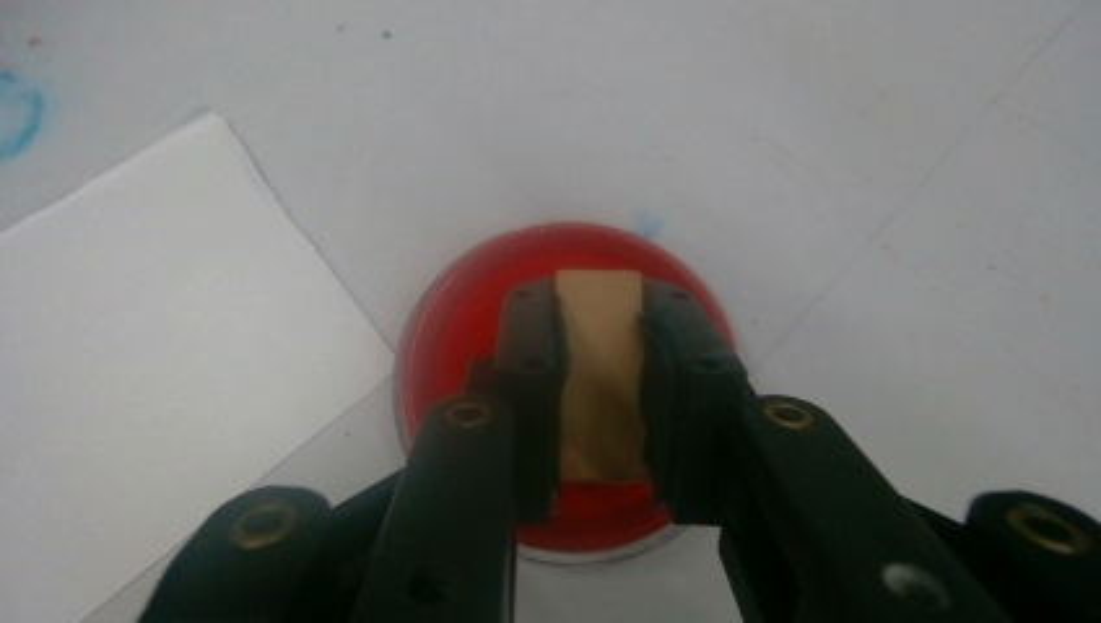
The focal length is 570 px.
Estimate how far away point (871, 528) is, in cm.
5.4
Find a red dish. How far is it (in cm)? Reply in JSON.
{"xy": [447, 343], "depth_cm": 13.0}
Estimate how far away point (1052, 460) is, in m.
0.134
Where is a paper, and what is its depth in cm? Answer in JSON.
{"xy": [144, 377], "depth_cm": 13.9}
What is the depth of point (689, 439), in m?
0.078
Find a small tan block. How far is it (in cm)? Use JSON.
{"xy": [598, 377], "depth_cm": 9.7}
